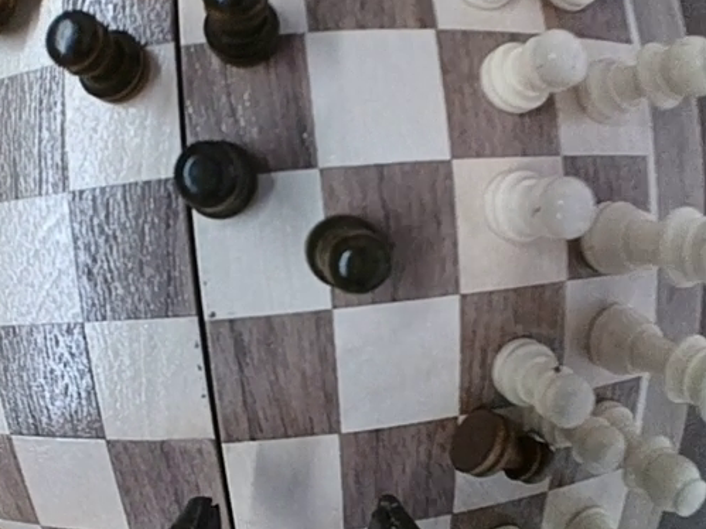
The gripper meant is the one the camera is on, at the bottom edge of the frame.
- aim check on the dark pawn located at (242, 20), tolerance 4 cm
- Nope.
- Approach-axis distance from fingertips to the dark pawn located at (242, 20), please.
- Approximately 0.9 in.
